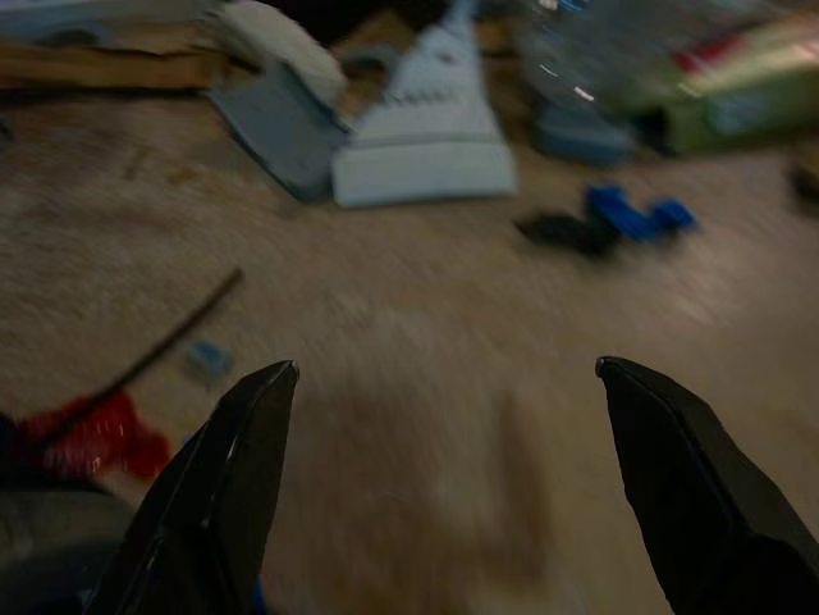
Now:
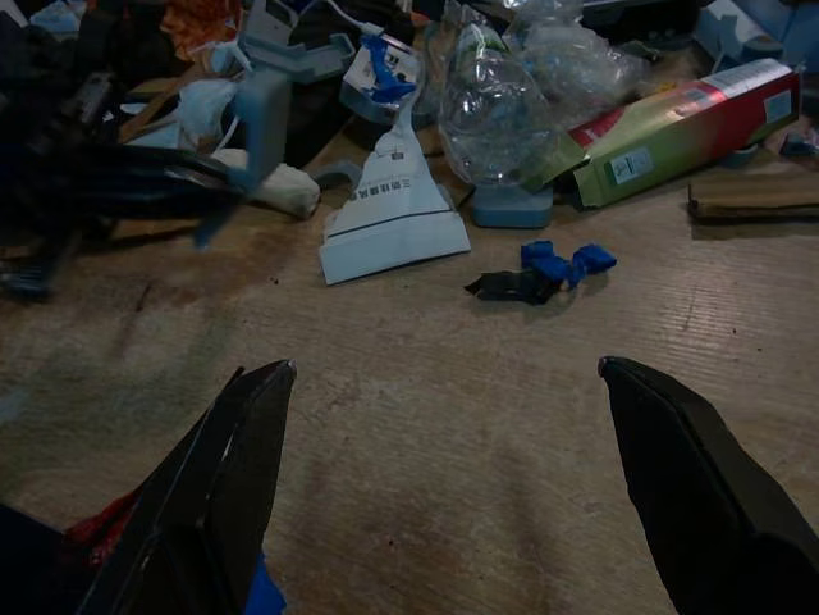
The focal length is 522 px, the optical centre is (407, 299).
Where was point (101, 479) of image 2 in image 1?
[65, 371]
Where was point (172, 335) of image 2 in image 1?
[163, 215]
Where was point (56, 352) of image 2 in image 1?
[27, 212]
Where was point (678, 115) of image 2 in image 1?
[814, 59]
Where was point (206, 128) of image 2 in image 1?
out of view
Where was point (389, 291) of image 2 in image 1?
[423, 210]
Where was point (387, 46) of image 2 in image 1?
out of view
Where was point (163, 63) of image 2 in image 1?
out of view
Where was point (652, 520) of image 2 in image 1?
on the gripper
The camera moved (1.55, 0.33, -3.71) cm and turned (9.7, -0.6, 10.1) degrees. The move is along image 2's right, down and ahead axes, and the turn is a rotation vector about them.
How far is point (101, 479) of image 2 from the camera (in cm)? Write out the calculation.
Match in image 1: (65, 371)
Lens distortion: small
Corrected for the turn = (65, 371) rotated by (-9.7, 0.6, -10.1) degrees = (83, 525)
Parallax in y = 525 - 479 = 46 px
Pixels from centre = 525 - 299 = 226 px
Depth = (focal length * move down - pixels from centre * move ahead) / parallax = (522 * 0.33 - 226 * (-3.71)) / 46 = (172.26 - (-838.46)) / 46 = 1010.72 / 46 = 22.0 cm
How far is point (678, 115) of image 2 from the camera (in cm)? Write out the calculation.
Match in image 1: (814, 59)
Lens distortion: small
Corrected for the turn = (814, 59) rotated by (-9.7, 0.6, -10.1) degrees = (756, 95)
Parallax in x = 756 - 678 = 78 px
Pixels from centre = 756 - 407 = 349 px
Depth = (focal length * move right - pixels from centre * move ahead) / parallax = (522 * 1.55 - 349 * (-3.71)) / 78 = (809.1 - (-1294.79)) / 78 = 2103.89 / 78 = 27.0 cm
